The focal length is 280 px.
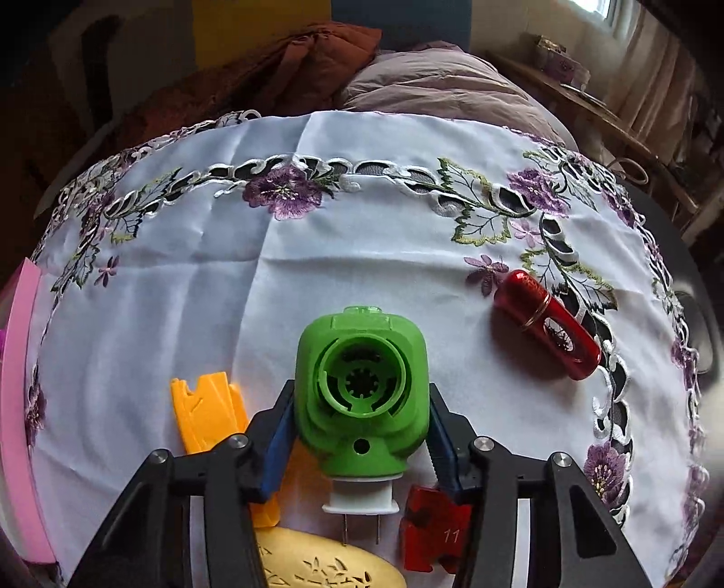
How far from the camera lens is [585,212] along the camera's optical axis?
18.1 cm

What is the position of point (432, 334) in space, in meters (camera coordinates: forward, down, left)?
(0.131, 0.009, -0.035)

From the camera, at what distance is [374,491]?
0.270 ft

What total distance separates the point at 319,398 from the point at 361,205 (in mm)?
127

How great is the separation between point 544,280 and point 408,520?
15.3cm

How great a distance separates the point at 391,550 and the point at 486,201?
217 millimetres

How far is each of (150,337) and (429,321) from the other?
0.152 metres

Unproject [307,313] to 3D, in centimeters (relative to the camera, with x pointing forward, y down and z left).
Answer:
(13.4, -0.1, 2.5)

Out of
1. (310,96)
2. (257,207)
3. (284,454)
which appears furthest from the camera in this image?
(310,96)

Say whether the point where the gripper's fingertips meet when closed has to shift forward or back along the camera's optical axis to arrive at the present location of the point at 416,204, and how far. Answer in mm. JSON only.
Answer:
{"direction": "forward", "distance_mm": 39}

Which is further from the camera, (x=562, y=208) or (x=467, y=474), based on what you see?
(x=562, y=208)

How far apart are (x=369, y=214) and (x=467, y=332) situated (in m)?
0.091

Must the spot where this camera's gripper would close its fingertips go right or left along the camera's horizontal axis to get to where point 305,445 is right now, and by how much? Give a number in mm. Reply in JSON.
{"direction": "left", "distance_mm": 20}

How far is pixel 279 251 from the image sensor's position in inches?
5.87

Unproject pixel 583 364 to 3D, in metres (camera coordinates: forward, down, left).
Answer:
(0.108, 0.025, -0.115)

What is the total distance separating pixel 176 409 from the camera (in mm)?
90

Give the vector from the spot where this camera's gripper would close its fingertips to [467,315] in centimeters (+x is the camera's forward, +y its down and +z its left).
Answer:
(0.7, -3.7, -5.4)

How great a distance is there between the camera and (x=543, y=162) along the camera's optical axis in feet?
0.688

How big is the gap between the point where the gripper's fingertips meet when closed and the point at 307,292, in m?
0.057

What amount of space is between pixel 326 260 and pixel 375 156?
0.108 metres

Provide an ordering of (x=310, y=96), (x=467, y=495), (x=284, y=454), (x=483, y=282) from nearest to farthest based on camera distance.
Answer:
(x=467, y=495), (x=284, y=454), (x=483, y=282), (x=310, y=96)

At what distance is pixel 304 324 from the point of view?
0.131 metres

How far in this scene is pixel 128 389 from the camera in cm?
10.9

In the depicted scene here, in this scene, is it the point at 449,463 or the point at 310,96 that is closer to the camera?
the point at 449,463

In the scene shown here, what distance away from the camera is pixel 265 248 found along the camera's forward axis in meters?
0.150

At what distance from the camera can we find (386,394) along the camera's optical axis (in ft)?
0.286

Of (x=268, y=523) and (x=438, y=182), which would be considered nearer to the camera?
(x=268, y=523)
